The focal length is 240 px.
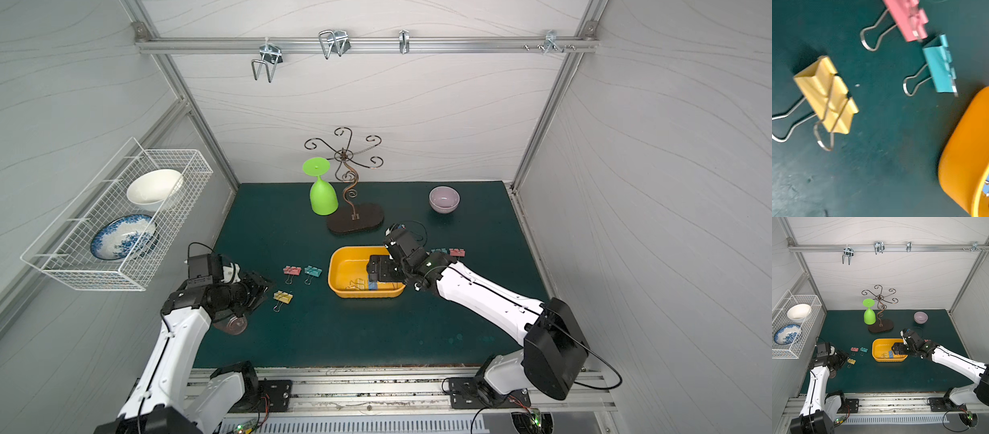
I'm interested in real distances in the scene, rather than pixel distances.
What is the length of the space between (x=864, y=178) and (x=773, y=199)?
78 mm

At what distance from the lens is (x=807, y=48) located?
17.0cm

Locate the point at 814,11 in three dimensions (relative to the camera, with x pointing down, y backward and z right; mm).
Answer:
(-62, -165, -44)

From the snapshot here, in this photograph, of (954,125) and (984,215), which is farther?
(984,215)

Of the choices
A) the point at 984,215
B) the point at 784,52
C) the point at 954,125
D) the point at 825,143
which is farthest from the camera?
the point at 984,215

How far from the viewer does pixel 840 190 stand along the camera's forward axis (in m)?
0.220

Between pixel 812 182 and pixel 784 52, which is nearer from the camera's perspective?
pixel 784 52

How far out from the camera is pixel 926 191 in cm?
29.2

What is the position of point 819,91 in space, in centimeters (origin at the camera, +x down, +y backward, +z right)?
(-1.1, -17.1, -4.1)

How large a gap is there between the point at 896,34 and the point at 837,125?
0.285 ft

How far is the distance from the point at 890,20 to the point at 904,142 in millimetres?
114

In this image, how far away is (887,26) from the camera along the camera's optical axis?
19.8 cm

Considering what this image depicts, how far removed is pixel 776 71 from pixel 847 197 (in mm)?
123

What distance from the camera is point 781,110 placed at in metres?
0.173

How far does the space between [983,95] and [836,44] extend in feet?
0.609

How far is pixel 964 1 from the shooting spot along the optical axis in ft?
0.782

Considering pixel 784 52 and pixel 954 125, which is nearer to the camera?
pixel 784 52

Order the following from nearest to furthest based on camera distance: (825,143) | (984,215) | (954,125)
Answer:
(825,143)
(954,125)
(984,215)

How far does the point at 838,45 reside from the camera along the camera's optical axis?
0.181 m

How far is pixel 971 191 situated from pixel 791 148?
169mm

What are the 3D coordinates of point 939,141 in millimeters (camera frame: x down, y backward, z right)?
(35, -279, 69)

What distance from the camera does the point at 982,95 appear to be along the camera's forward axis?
27.9 cm

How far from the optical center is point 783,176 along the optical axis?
0.616 feet
